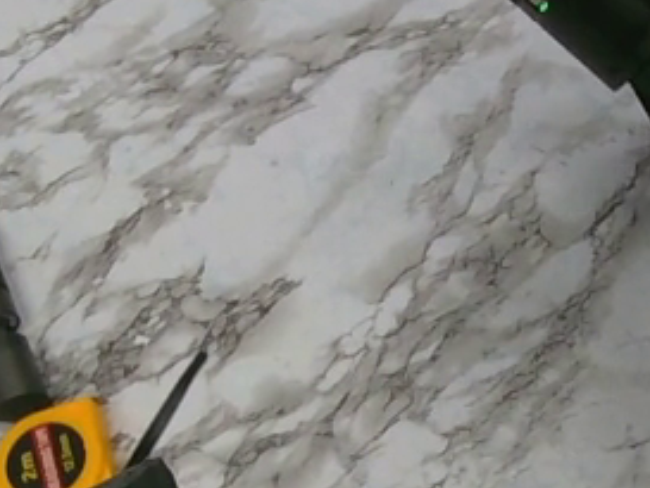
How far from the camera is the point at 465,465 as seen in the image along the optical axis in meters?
0.462

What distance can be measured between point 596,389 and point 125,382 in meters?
0.251

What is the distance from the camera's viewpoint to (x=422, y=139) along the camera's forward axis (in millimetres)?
568

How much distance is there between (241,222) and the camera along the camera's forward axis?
0.558 meters

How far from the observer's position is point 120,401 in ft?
1.683

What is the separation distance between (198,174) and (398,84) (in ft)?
0.434

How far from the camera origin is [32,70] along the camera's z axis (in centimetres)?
64.1

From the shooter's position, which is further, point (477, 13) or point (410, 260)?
point (477, 13)

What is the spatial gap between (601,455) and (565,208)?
149 millimetres

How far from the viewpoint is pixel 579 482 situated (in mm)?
447

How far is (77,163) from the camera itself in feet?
1.964

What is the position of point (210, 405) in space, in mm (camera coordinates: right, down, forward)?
(-59, 86, 503)

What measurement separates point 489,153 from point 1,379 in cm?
29.3

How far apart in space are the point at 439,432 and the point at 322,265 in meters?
0.120

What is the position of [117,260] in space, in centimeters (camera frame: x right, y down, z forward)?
(-11.5, 1.1, 55.8)

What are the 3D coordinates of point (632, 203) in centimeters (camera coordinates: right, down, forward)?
(17.6, -2.4, 52.3)

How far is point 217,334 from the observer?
0.524m

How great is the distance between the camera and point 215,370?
0.513 m

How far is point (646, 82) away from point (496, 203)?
0.192 m

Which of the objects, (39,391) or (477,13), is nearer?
(39,391)
